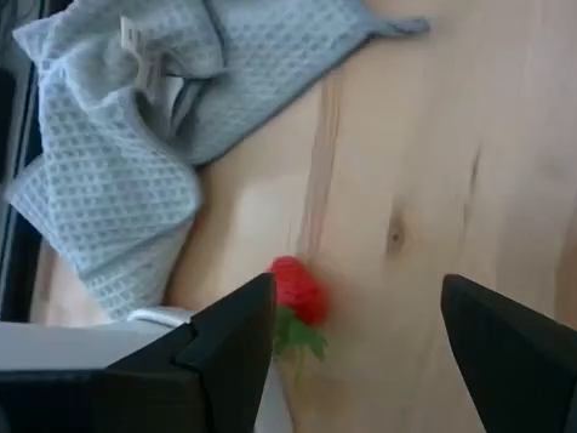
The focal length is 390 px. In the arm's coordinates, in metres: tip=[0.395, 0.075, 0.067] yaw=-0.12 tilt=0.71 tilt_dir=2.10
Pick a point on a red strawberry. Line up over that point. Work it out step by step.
Red strawberry: at (298, 291)
Spot straight below the gripper: (425, 296)
Gap right in the picture ≈ -0.055 m
Gap up in the picture ≈ 0.002 m
Picture right, in the arm's axes = (cos(yaw), sin(yaw)) = (cos(-0.12), sin(-0.12)) = (0.993, -0.120)
Picture up, in the arm's axes = (-sin(yaw), cos(yaw)) = (0.120, 0.993)
Move = gap right × picture right + gap up × picture up = -0.055 × (0.993, -0.120) + 0.002 × (0.120, 0.993) = (-0.054, 0.009) m
New position = tip + move = (0.395, 0.075) + (-0.054, 0.009) = (0.341, 0.084) m
Length of the move = √((-0.054)² + 0.009²) = 0.055 m
Lined up already (within 0.02 m)? 0.055 ≥ 0.02, so no
